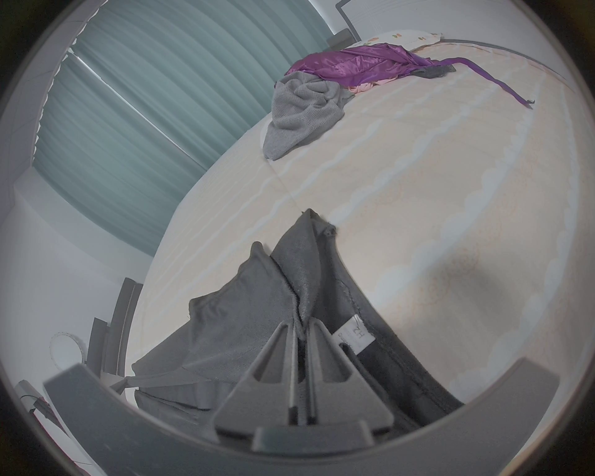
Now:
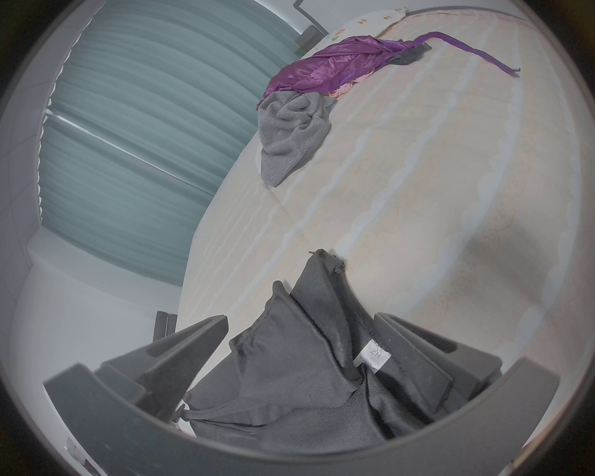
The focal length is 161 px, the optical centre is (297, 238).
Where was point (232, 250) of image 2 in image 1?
[214, 217]
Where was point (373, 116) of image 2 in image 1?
[388, 110]
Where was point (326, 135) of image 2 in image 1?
[337, 121]
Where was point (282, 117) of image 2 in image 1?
[299, 94]
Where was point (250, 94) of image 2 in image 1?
[268, 78]
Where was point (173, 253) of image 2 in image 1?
[153, 221]
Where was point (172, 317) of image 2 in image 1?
[138, 286]
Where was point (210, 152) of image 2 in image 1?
[214, 125]
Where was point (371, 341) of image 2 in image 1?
[355, 317]
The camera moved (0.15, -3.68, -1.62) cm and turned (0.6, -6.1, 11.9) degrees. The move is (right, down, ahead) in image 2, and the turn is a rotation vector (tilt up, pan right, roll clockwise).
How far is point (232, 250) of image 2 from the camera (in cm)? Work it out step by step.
Match in image 1: (214, 217)
Lens distortion: too large to triangulate
Depth by eye ~ 38.2 cm
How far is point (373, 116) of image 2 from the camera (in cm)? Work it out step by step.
Match in image 1: (388, 110)
Lens distortion: too large to triangulate
Depth by eye ~ 18.6 cm
